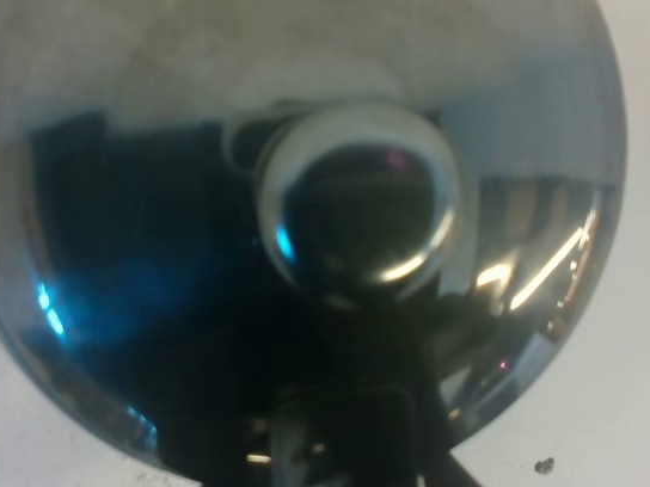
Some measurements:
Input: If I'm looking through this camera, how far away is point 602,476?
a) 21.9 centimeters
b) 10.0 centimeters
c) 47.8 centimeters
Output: a
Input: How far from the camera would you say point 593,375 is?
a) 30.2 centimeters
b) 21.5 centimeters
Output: b
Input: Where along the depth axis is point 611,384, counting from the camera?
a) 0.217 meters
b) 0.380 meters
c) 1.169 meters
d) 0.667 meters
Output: a
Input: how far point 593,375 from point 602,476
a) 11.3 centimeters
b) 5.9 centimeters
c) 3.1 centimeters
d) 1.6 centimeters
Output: c
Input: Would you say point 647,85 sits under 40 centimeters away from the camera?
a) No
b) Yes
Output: b
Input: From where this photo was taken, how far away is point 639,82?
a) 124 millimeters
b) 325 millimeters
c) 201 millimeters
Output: c
